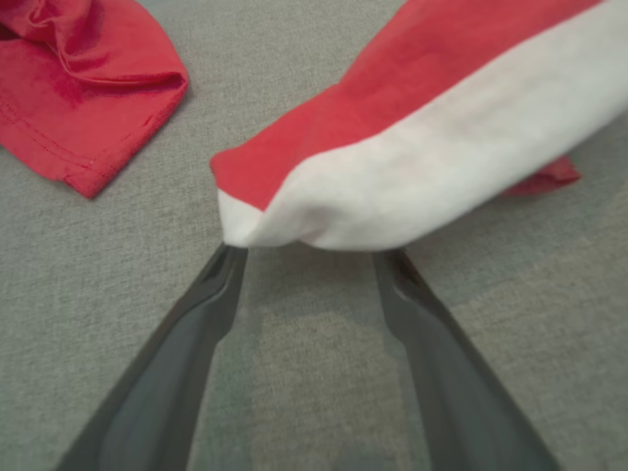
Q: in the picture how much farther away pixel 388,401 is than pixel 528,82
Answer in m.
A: 0.030 meters.
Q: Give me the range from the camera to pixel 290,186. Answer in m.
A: 0.068 meters.
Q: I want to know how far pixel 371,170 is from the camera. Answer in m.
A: 0.065 meters.
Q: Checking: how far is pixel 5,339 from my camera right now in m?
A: 0.109 meters.
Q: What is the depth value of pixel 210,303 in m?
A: 0.075 meters.
